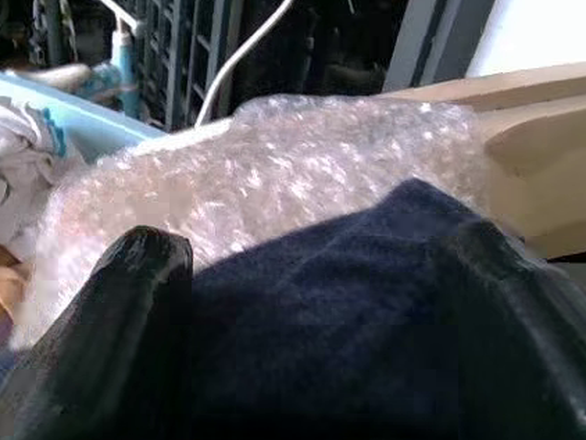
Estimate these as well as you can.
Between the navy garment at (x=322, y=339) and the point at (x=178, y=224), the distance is 6 centimeters.
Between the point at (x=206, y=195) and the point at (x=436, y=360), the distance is 7 centimeters.
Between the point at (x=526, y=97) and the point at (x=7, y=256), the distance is 42 centimeters.
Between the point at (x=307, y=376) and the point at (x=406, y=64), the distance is 69 centimeters.
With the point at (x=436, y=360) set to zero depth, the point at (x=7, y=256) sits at 37 centimeters.
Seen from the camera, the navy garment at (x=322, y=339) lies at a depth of 9 centimeters.
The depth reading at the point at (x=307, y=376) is 9 centimeters.
